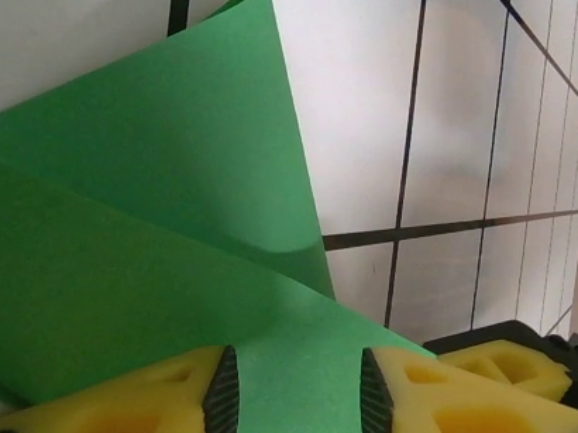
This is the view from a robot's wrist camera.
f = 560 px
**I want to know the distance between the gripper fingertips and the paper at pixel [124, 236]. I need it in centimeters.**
3.8 cm

